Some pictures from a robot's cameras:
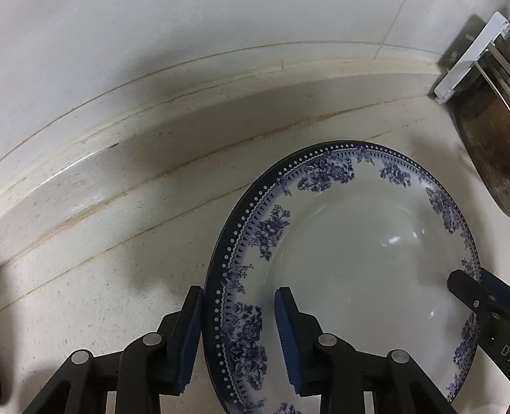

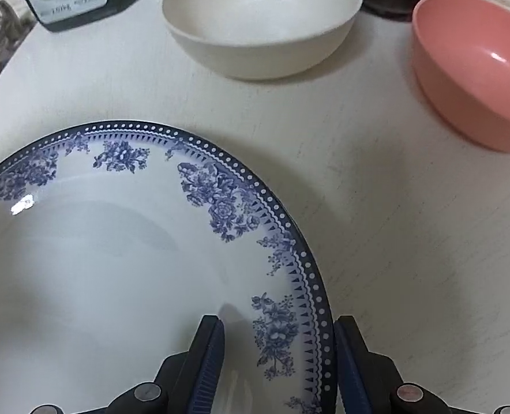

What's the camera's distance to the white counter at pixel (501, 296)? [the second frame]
15.3 cm
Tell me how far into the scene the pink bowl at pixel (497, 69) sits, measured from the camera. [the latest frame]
20.0 cm
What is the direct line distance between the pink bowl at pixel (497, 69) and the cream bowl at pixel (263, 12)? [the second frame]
17.9 cm
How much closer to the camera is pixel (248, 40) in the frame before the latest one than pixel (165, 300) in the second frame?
3.7 cm
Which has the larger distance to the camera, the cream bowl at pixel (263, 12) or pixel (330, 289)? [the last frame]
the cream bowl at pixel (263, 12)
